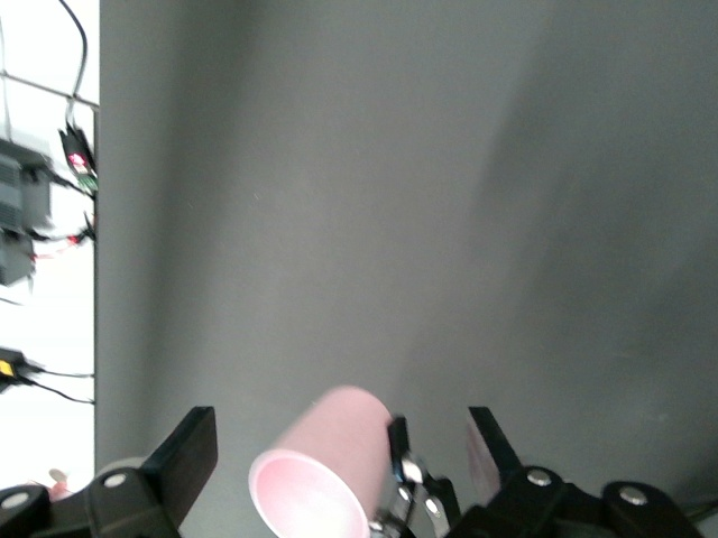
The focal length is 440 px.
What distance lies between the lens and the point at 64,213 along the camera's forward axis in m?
0.683

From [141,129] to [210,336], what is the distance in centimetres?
34.7

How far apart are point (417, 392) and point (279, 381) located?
0.243 meters

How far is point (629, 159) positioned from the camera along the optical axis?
53.8 centimetres

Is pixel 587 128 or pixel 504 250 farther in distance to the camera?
pixel 504 250

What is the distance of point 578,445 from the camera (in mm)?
734

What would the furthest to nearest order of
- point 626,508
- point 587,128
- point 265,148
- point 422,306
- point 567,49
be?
point 422,306 > point 265,148 > point 587,128 > point 567,49 > point 626,508

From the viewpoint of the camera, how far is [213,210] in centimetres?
64.5

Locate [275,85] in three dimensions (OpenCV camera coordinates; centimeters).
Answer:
(-11.2, -24.0, 55.9)

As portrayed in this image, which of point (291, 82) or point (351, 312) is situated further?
point (351, 312)

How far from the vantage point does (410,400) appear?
2.444 feet

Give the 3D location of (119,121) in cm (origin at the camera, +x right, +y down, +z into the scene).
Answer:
(-34.2, -21.0, 60.6)

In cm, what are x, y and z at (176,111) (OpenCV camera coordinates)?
(-25.3, -21.8, 59.0)

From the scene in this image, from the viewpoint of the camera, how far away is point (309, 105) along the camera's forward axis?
1.852ft

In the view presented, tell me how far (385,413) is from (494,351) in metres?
0.424

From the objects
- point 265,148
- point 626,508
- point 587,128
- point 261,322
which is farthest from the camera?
point 261,322

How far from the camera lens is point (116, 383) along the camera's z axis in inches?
32.67

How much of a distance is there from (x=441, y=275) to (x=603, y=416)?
1.199ft

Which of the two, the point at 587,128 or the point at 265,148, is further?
the point at 265,148

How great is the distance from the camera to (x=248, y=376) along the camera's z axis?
0.774 m

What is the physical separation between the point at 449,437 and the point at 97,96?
769 mm

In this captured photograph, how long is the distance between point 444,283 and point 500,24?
339mm

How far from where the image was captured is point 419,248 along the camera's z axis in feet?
2.054
